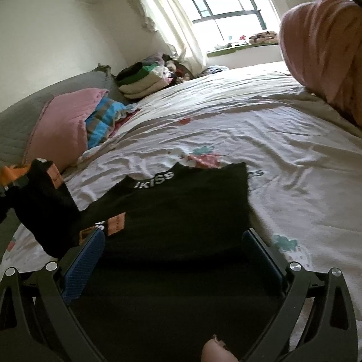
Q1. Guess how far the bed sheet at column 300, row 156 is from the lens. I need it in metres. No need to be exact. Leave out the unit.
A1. 0.27

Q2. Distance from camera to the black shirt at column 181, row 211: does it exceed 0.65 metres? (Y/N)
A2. N

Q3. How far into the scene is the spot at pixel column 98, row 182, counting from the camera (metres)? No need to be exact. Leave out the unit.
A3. 0.50

